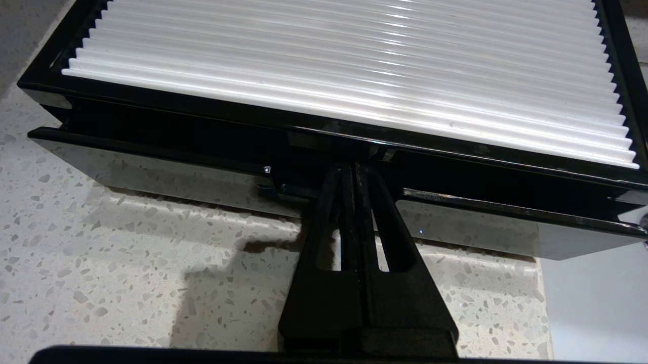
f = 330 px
Depth reading at point <394, 82>?
A) 0.07 m
B) 0.04 m
C) 0.20 m
D) 0.11 m
D) 0.11 m
Depth reading at the white ribbed lid seen at <354, 65>?
A) 0.08 m
B) 0.12 m
C) 0.25 m
D) 0.17 m
B) 0.12 m
Depth reading at point <116, 334>?
A) 0.14 m
B) 0.27 m
A) 0.14 m
Depth reading at point <107, 206>?
A) 0.24 m
B) 0.16 m
B) 0.16 m
